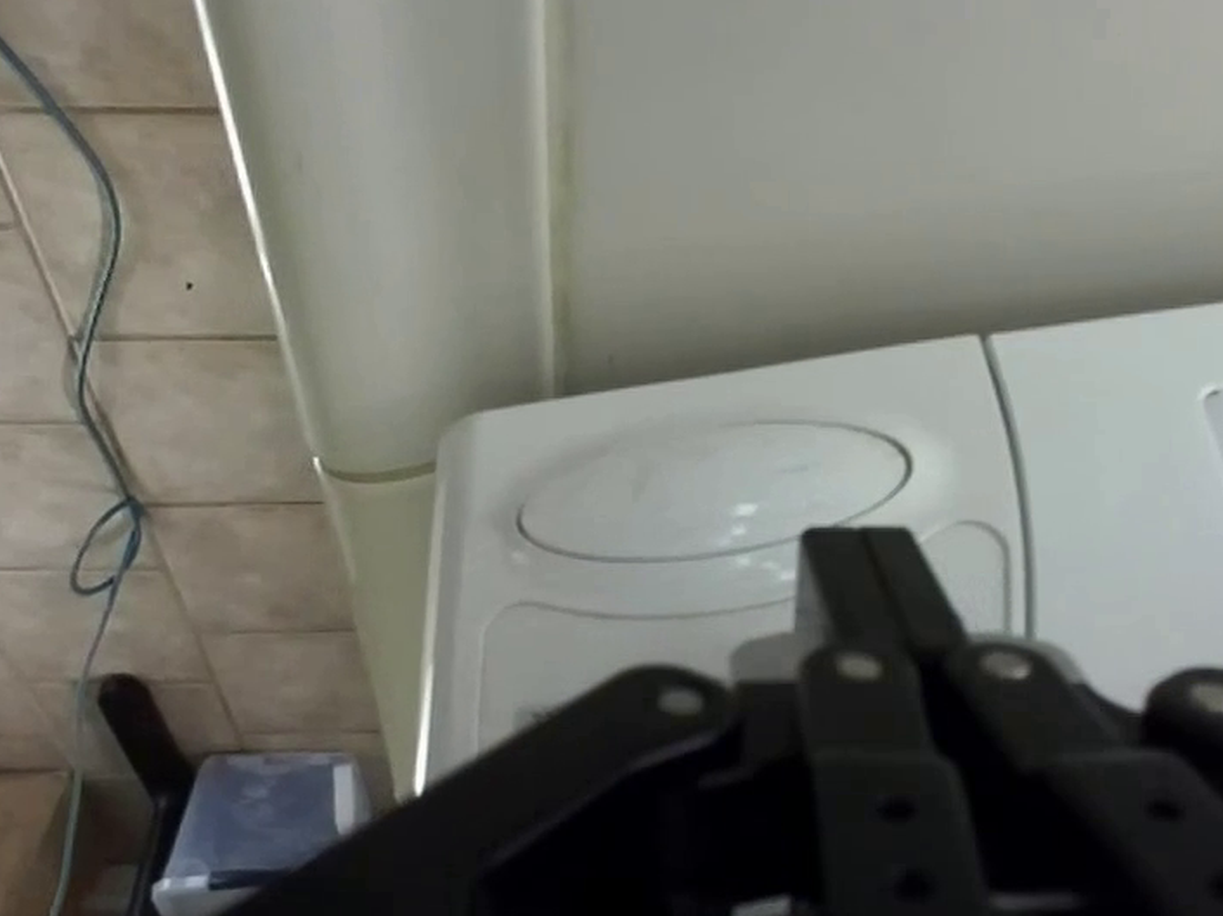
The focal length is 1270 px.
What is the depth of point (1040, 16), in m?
0.20
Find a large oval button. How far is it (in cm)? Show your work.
Pixel: (700, 492)
Edge pixels: (520, 504), (909, 475)
Size in the image = √((909 - 520)² + (504 - 475)²) = 390 px
Physical size ≈ 6.4 cm
Distance from the camera = focal length · physical size / size in the image = 1270 · 6.4 / 390 = 20.8 cm
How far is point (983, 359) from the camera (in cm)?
21.6
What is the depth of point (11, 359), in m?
1.50
